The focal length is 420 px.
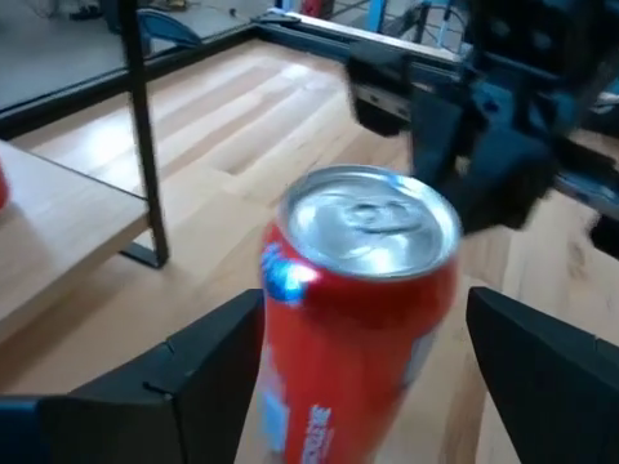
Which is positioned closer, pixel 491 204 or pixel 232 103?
pixel 491 204

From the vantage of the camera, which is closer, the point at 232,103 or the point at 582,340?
the point at 582,340

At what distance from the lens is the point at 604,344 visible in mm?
70

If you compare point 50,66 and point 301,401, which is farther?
point 50,66

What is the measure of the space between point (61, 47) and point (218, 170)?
3188mm

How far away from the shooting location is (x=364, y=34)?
67.8 centimetres

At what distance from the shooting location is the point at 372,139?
0.43 m

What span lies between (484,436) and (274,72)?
1.575ft

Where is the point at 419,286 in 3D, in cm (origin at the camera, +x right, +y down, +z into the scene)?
(3.0, 1.5, 11.1)

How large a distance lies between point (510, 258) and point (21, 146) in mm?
403

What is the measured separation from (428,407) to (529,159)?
0.429 feet

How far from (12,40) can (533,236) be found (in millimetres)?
3536

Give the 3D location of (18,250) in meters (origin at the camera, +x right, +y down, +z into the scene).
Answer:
(-0.140, 0.009, 0.208)

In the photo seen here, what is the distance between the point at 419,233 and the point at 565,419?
0.06m

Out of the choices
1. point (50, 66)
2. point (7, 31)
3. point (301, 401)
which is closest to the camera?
point (301, 401)

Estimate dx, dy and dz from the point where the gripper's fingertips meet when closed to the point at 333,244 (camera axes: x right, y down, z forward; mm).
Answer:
(-9, -17, 8)

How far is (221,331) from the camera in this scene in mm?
79

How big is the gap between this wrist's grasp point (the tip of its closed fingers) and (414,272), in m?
0.02

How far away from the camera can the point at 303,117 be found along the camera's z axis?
0.45m

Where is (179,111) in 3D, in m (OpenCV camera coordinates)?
(-0.132, -0.123, 0.435)

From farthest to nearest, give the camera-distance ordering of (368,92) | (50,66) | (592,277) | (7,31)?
(7,31), (50,66), (592,277), (368,92)

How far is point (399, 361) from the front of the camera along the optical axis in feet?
0.40

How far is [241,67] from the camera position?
0.54 metres

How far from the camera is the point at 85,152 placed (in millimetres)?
359

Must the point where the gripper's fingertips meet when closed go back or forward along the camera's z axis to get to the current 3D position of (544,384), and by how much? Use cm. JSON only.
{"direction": "back", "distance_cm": 3.6}

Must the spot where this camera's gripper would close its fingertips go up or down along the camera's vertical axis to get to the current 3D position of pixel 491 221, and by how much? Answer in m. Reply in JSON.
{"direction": "up", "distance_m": 0.025}

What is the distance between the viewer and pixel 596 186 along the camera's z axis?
17.3 centimetres
